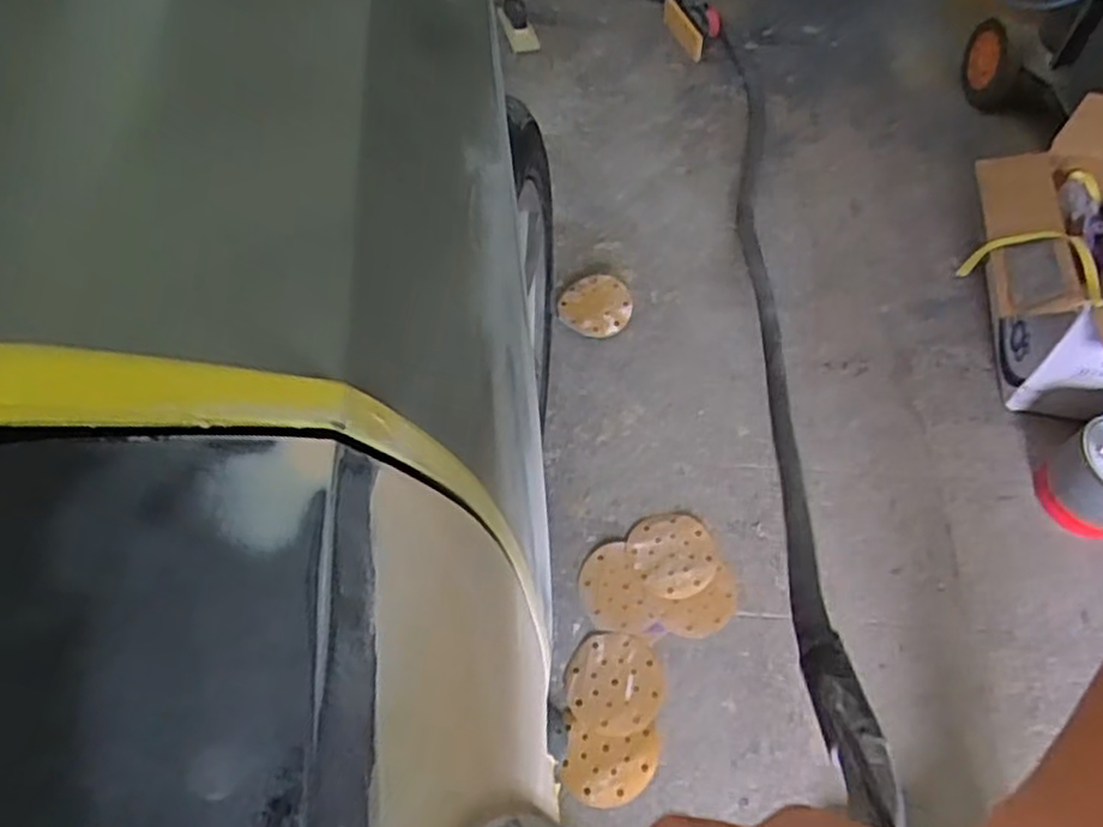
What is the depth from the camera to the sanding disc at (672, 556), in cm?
128.9
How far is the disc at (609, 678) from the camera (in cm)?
117.0
